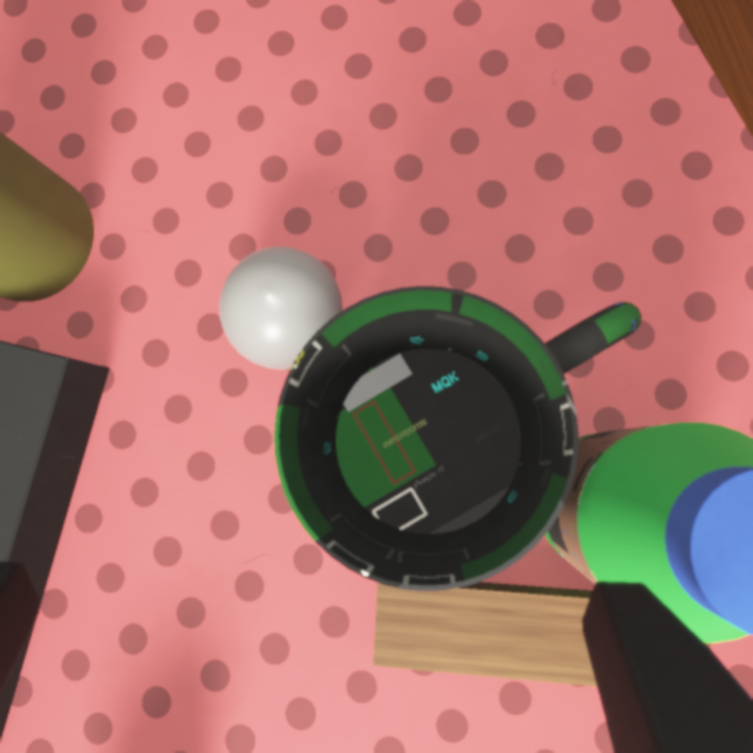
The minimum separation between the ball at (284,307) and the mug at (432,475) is 0.010 meters.
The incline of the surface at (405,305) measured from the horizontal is 88 degrees.
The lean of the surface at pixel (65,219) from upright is 1 degree.
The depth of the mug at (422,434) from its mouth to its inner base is 0.071 meters.
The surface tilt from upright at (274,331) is 55 degrees.
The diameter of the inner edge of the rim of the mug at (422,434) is 0.074 meters.
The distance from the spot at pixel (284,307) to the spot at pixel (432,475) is 0.081 meters.
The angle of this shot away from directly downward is 9 degrees.
